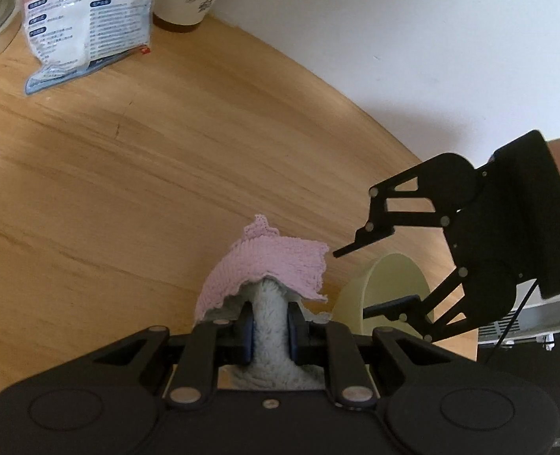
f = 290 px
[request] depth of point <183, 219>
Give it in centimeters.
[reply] From the lens, point <183, 219> is about 22.0 cm away.
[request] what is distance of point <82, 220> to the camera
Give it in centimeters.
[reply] Relative to the camera, point <82, 220> sits at a depth of 17.5 cm.
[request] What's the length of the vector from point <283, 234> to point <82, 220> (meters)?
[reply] The 3D distance between point <283, 234> and point <82, 220> comes to 0.170 m.
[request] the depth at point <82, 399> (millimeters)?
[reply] The z-distance from the camera to point <82, 399> is 47 mm.
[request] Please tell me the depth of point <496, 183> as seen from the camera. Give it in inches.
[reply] The range from the camera to point <496, 183> is 6.2 in.
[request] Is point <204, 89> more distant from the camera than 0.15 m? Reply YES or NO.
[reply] YES
